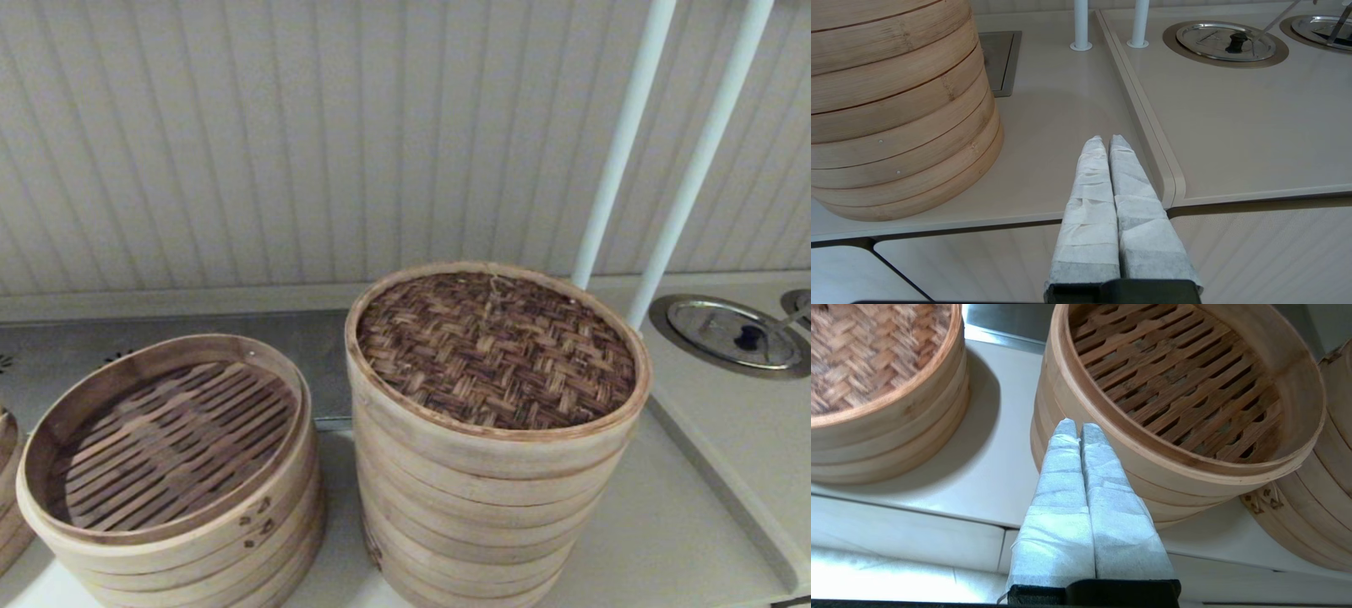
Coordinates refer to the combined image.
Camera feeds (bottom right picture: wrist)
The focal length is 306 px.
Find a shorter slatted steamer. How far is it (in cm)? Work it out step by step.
Location: (1126, 434)
Edges: (1049, 332), (1307, 455)
Size in pixels = sqrt((1307 - 1049)^2 + (455 - 332)^2) = 286 px
Physical size: about 23.9 cm
Distance = focal length * physical size / size in pixels = 306 * 23.9 / 286 = 25.6 cm
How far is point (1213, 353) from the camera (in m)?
0.34
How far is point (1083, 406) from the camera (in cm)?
23.9
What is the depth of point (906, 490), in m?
0.39
